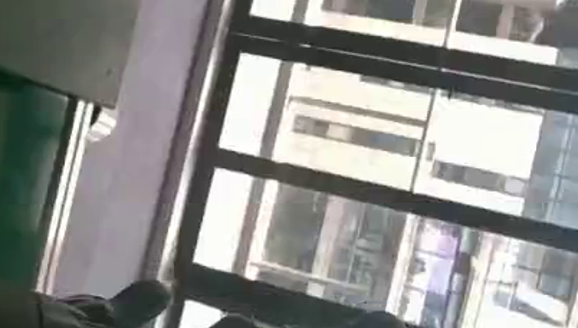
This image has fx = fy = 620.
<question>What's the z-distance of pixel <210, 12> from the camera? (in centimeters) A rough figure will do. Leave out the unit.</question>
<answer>224</answer>
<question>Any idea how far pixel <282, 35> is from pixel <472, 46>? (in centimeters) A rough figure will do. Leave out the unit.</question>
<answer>69</answer>
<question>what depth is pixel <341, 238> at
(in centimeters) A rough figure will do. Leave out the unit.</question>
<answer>230</answer>
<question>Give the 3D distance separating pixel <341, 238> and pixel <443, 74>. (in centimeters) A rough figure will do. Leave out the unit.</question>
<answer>69</answer>
